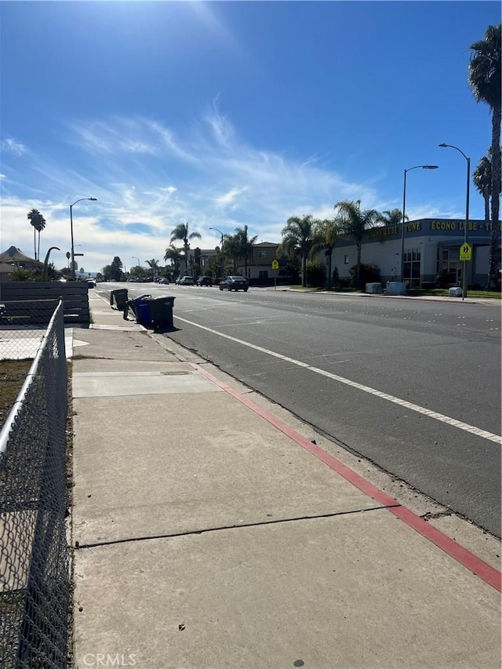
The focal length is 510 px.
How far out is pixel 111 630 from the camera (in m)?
2.59

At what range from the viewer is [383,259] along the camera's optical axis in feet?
162

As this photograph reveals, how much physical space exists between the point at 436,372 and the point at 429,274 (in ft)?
125

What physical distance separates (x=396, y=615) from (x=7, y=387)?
6.19 m

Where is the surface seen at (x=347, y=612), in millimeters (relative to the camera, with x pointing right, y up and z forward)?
(517, -1499, 2740)

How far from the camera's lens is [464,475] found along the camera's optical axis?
463 cm

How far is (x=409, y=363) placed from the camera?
31.4 ft

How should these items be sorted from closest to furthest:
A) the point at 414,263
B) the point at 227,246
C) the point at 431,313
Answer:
the point at 431,313 → the point at 414,263 → the point at 227,246

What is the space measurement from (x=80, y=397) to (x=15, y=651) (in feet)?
16.9

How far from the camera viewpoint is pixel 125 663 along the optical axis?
2.39 metres

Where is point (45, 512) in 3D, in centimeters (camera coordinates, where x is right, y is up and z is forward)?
(-123, -106, 303)

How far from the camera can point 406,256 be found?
4669 cm

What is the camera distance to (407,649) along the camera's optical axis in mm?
2516

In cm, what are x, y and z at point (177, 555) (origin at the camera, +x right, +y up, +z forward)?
(-47, -141, 325)

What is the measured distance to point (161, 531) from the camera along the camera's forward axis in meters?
3.54

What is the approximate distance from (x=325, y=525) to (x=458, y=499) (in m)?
1.31

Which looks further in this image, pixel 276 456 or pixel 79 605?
pixel 276 456

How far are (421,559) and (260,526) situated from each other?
1.09 metres

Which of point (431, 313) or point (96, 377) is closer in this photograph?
point (96, 377)

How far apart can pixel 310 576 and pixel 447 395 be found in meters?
4.91

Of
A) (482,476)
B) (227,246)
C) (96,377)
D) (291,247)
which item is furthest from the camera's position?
(227,246)

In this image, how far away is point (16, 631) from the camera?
2160 millimetres

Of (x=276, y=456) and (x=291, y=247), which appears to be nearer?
(x=276, y=456)
